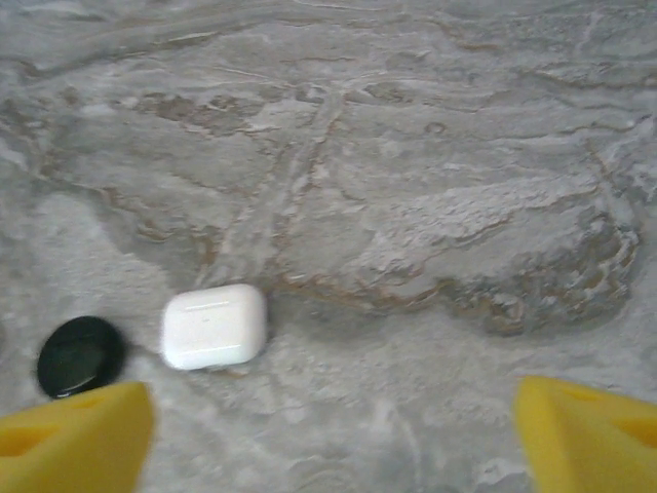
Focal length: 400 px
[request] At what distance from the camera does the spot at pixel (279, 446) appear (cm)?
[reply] 20.2 cm
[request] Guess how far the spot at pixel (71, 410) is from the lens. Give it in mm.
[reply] 77 mm
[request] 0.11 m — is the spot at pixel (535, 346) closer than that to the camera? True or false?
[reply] false
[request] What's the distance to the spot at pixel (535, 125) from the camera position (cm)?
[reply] 27.1 cm
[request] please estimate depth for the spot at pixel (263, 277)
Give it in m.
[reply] 0.250 m
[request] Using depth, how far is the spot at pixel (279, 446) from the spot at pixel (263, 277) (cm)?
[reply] 9.6 cm
